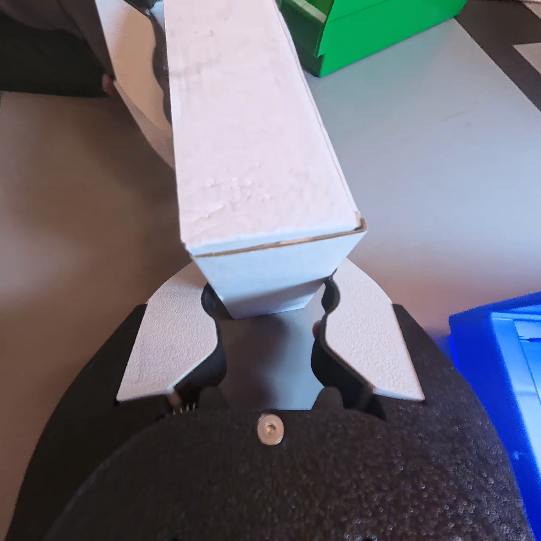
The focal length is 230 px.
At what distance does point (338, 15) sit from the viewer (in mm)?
204

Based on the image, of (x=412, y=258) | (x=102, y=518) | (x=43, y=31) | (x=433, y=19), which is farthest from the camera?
(x=433, y=19)

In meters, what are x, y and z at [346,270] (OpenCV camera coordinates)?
(0.037, 0.000, 0.110)

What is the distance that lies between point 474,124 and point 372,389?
32.6 cm

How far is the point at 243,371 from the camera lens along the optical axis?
0.148 metres

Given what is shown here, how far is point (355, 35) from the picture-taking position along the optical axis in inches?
9.29

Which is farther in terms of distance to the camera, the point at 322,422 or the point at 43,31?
the point at 43,31

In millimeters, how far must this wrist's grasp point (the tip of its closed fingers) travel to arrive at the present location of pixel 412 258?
122

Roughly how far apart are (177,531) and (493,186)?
31.2 cm

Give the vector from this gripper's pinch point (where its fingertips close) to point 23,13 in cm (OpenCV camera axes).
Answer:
(-21.2, -21.3, 5.2)

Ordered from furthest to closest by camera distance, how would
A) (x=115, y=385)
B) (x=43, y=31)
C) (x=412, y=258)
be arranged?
1. (x=43, y=31)
2. (x=412, y=258)
3. (x=115, y=385)

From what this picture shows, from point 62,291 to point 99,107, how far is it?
0.190m

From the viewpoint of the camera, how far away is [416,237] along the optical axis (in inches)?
7.50

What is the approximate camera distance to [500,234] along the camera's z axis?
0.196 metres

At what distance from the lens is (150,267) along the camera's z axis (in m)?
0.170

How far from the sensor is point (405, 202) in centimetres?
20.3

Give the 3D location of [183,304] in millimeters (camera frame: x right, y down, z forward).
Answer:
(-34, 13, 89)

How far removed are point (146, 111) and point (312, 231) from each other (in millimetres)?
138

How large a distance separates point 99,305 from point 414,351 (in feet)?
0.609

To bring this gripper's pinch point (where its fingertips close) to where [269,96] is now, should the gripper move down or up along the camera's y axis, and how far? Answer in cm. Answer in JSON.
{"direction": "up", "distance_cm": 5.1}

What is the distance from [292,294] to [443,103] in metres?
0.302

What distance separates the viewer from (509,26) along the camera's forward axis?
1.051 feet

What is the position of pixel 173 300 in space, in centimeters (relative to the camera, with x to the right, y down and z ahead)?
(-3.9, 1.2, 9.1)

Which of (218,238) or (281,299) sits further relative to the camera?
(281,299)

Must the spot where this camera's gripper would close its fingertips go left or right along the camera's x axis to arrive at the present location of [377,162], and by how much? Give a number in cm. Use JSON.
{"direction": "right", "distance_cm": 10.3}

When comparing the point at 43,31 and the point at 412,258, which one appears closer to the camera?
the point at 412,258

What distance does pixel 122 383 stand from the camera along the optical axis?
62 millimetres
